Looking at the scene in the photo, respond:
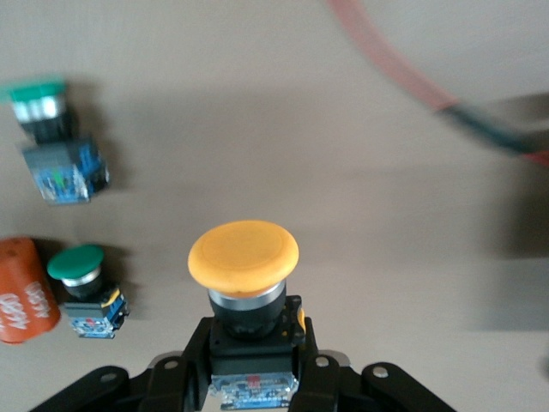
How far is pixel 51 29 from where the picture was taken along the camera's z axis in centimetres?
20.6

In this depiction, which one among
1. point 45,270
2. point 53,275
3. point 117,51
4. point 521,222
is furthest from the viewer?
point 45,270

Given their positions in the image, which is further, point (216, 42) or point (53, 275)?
point (53, 275)

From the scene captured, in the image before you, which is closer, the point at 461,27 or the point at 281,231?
the point at 281,231

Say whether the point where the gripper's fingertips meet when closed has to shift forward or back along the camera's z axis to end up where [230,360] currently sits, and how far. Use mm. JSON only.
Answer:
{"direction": "back", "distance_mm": 40}

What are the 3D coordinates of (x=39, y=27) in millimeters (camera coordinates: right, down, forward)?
(-149, -114, 207)

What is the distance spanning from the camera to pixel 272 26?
19.3 cm

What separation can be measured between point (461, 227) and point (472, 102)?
0.287ft

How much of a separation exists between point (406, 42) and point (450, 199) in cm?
10.7

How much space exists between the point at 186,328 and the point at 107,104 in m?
0.20

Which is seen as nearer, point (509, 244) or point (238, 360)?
point (238, 360)

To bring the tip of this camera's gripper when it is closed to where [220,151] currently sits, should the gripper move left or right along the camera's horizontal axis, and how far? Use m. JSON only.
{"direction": "left", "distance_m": 0.029}

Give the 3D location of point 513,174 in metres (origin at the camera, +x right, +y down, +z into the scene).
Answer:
(0.155, -0.023, 0.216)

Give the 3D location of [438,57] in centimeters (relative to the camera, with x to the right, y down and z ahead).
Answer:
(9.4, -8.8, 19.1)

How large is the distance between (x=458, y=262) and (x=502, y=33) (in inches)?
6.04

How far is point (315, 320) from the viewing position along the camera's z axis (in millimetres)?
289

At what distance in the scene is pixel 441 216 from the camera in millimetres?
235

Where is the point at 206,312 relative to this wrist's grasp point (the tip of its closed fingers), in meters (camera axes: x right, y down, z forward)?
(-0.053, 0.029, 0.133)

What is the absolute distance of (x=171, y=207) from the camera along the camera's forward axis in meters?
0.25

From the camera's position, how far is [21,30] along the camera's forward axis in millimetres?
209

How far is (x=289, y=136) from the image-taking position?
0.724ft

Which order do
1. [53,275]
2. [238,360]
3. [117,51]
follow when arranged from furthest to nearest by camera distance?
1. [53,275]
2. [117,51]
3. [238,360]

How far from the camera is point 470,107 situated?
20.1 cm

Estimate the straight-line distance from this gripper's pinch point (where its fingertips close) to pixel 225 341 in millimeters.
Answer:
40

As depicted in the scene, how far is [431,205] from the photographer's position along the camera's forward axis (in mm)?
232

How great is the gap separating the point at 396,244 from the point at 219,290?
0.17 meters

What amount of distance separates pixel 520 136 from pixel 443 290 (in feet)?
0.41
